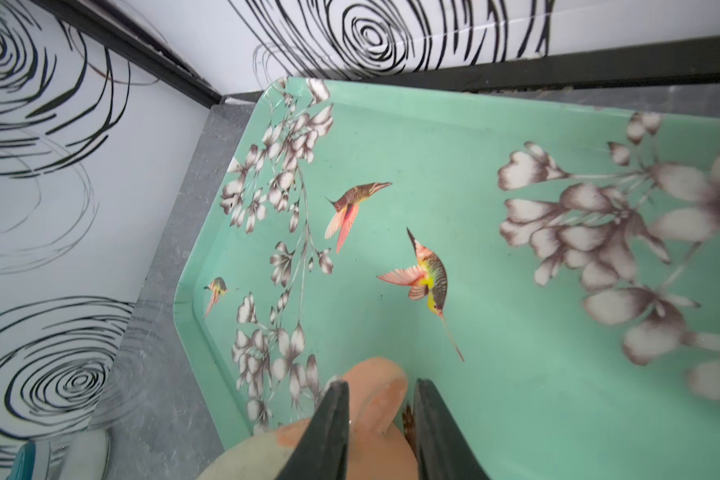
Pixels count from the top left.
fingertips—the tray at pixel (607, 252) distance, in m? Tell me briefly. -> From the fingertips, the distance to the tray at pixel (607, 252) comes to 0.119 metres.
